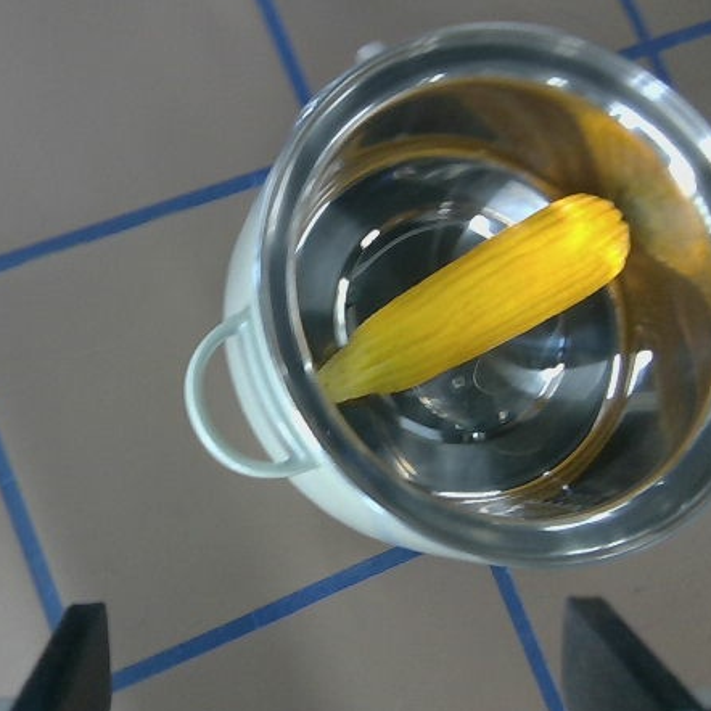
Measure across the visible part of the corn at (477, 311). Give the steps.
Real size: about 4.5 cm
Endpoints: (450, 263), (496, 345)
Apparent size = sqrt((496 - 450)^2 + (345 - 263)^2) = 94 px
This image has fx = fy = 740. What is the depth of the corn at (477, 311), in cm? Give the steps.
Depth = focal length * real size / apparent size = 740 * 4.5 / 94 = 35.4 cm
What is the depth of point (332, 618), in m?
0.407
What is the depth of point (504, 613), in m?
0.419
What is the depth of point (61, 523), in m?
0.397
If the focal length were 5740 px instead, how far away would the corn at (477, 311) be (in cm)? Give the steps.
Depth = focal length * real size / apparent size = 5740 * 4.5 / 94 = 274.8 cm
